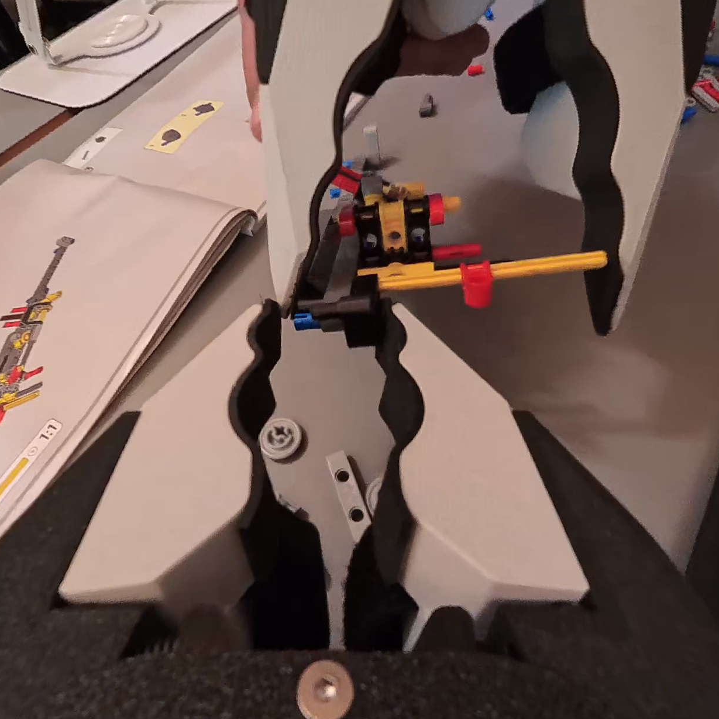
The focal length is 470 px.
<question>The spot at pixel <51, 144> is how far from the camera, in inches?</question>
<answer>14.6 in.</answer>
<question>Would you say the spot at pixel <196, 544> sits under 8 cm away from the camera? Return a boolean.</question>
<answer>True</answer>
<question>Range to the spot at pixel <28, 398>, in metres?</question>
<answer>0.227 m.</answer>
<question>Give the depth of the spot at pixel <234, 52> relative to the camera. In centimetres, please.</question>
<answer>41.3 cm.</answer>
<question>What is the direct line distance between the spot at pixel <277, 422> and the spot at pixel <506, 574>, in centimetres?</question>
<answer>14.7 cm.</answer>
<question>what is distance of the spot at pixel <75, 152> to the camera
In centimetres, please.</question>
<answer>35.0 cm.</answer>
